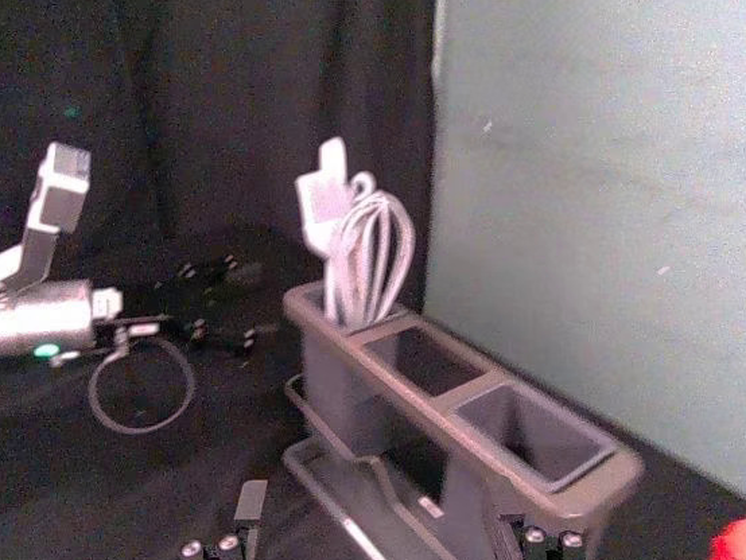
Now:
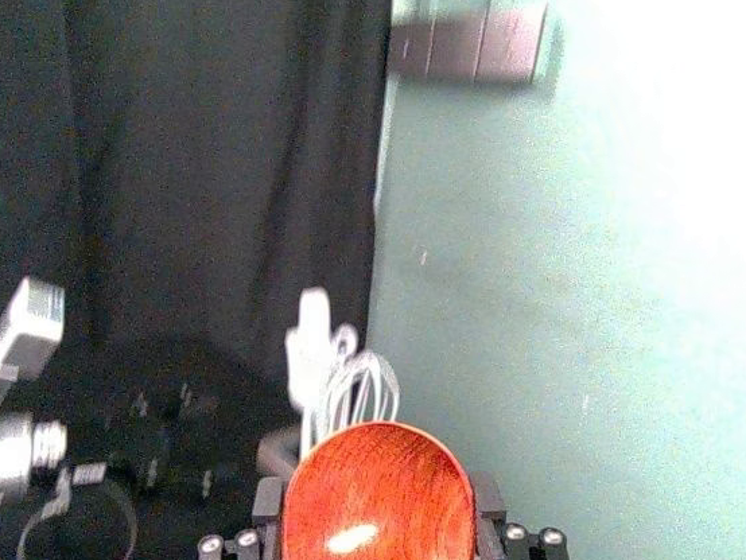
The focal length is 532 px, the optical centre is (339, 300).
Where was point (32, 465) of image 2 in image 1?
[93, 320]
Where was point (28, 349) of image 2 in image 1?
[59, 199]
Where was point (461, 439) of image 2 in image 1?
[529, 316]
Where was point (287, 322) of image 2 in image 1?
hidden
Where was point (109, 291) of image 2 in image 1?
[171, 183]
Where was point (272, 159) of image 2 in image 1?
[319, 31]
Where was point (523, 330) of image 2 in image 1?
[595, 195]
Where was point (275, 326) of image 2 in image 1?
hidden
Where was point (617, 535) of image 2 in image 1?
[694, 405]
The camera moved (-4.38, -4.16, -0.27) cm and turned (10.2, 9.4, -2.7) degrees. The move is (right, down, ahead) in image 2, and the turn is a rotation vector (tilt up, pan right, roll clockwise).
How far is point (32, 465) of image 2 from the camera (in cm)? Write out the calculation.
Same point in image 1: (93, 320)
Lens distortion: small
Corrected for the turn = (93, 320) rotated by (-10.2, -9.4, 2.7) degrees = (-33, 408)
Parallax in x = -33 - 32 = -65 px
Pixels from centre = -33 - 339 = -372 px
Depth = (focal length * move right - pixels from centre * move ahead) / parallax = (532 * (-4.38) - (-372) * (-0.27)) / (-65) = (-2330.16 - 100.44) / (-65) = -2430.6 / (-65) = 37.4 cm
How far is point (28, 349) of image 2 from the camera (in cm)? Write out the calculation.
Same point in image 1: (59, 199)
Lens distortion: small
Corrected for the turn = (59, 199) rotated by (-10.2, -9.4, 2.7) degrees = (-53, 273)
Parallax in x = -53 - 28 = -81 px
Pixels from centre = -53 - 339 = -392 px
Depth = (focal length * move right - pixels from centre * move ahead) / parallax = (532 * (-4.38) - (-392) * (-0.27)) / (-81) = (-2330.16 - 105.84) / (-81) = -2436 / (-81) = 30.1 cm
